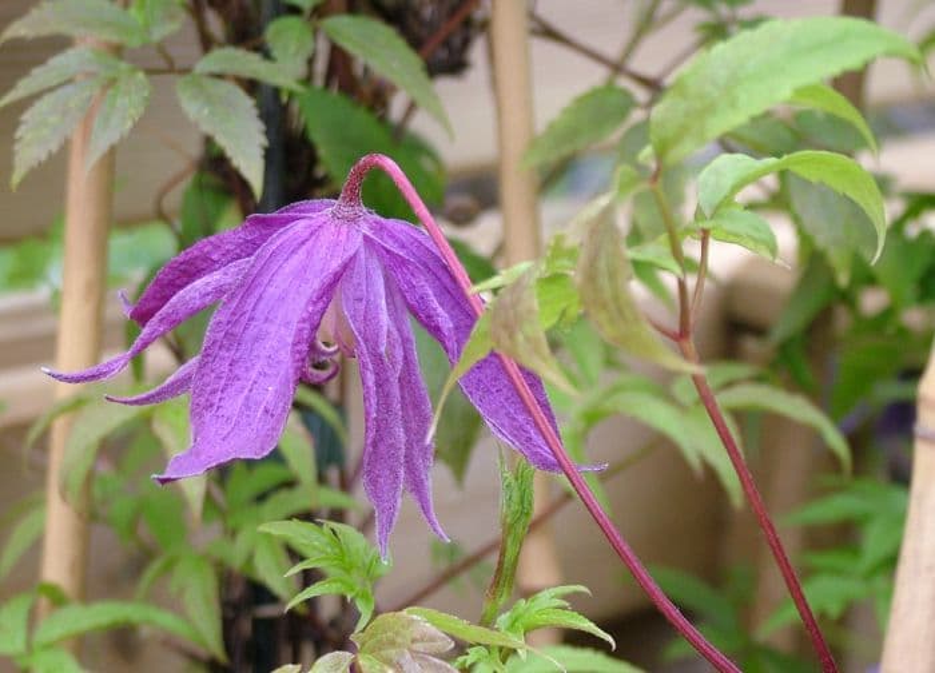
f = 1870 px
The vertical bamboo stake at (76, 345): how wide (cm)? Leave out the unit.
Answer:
0.9
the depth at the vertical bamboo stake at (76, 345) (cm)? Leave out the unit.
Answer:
40.7
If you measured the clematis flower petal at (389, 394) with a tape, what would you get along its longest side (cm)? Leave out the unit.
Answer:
4.3
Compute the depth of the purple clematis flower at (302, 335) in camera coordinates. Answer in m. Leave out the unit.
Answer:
0.247
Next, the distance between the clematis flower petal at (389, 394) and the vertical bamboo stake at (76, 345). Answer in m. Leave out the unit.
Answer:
0.169
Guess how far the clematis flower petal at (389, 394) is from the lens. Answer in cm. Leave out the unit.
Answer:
25.5
